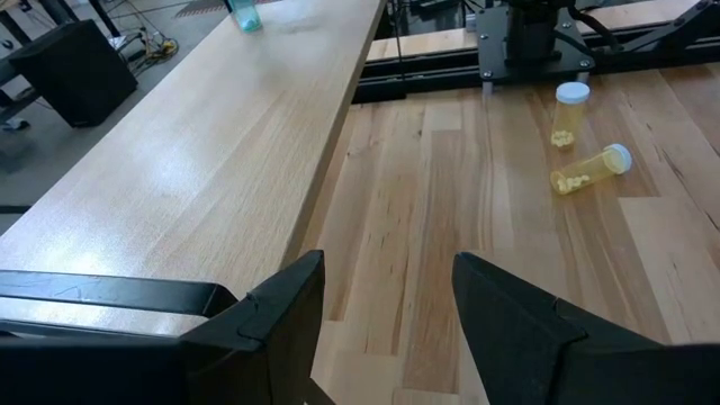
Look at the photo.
### Treating the picture as a map oriented with south at the top, which is further south: the white cap at 574,91 or the yellow bottle at 611,162?
the white cap

### If a wipe transition reveals the image starting from the left edge, is the gripper revealed after or before the yellow bottle at 611,162?
before

### Suppose I mirror this picture across its horizontal axis. Would the yellow bottle at 611,162 then appear on the right or left?
right

